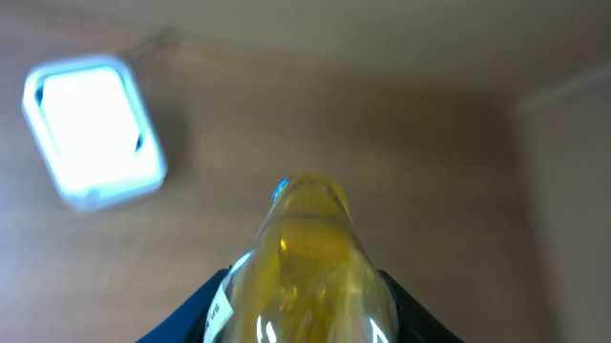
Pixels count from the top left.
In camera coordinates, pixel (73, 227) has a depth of 327 millimeters.
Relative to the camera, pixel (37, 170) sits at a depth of 329 millimeters.
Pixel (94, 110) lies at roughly 291 millimeters from the camera.
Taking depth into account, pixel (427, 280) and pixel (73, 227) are 458 millimeters apart.
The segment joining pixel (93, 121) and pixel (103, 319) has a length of 202 millimeters.
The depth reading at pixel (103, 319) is 315 millimeters.
